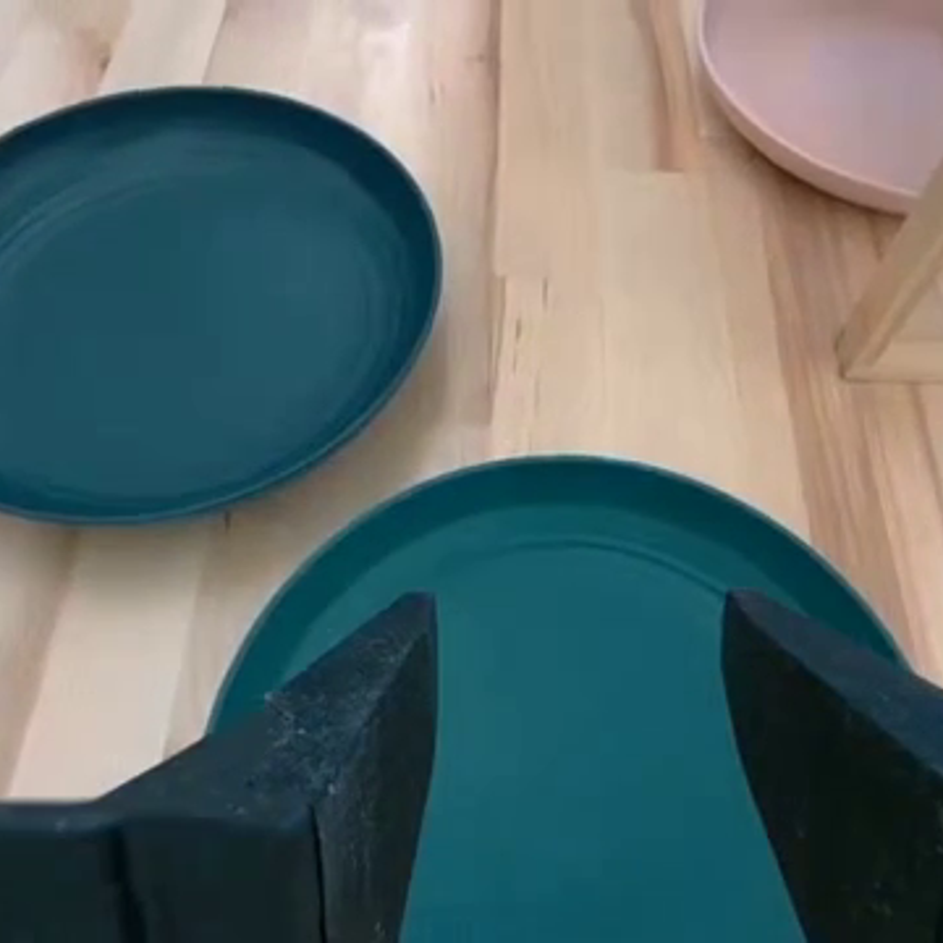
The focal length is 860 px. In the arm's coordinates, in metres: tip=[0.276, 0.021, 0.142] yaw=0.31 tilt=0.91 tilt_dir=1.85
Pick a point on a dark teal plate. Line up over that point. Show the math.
Dark teal plate: at (153, 292)
Spot straight below the gripper: (526, 826)
Error right in the image ≈ -0.140 m
Error up in the image ≈ 0.186 m
Image right, in the arm's axes = (cos(yaw), sin(yaw)) = (cos(0.31), sin(0.31)) = (0.952, 0.305)
Image up, in the arm's axes = (-sin(yaw), cos(yaw)) = (-0.305, 0.952)
Move = error right * image right + error up * image up = -0.140 * (0.952, 0.305) + 0.186 * (-0.305, 0.952) = (-0.190, 0.134) m
Target = tip + move = (0.276, 0.021) + (-0.190, 0.134) = (0.086, 0.155) m
Distance to move = sqrt((-0.190)^2 + 0.134^2) = 0.232 m
Already lined up (within 0.02 m)? 0.232 >= 0.02, so no
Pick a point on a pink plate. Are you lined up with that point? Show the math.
Pink plate: at (850, 79)
Spot straight below the gripper: (526, 826)
Error right in the image ≈ 0.161 m
Error up in the image ≈ 0.344 m
Image right, in the arm's axes = (cos(yaw), sin(yaw)) = (cos(0.31), sin(0.31)) = (0.952, 0.305)
Image up, in the arm's axes = (-sin(yaw), cos(yaw)) = (-0.305, 0.952)
Move = error right * image right + error up * image up = 0.161 * (0.952, 0.305) + 0.344 * (-0.305, 0.952) = (0.048, 0.377) m
Target = tip + move = (0.276, 0.021) + (0.048, 0.377) = (0.324, 0.398) m
Distance to move = sqrt(0.048^2 + 0.377^2) = 0.380 m
Lined up (within 0.02 m)? 0.380 >= 0.02, so no
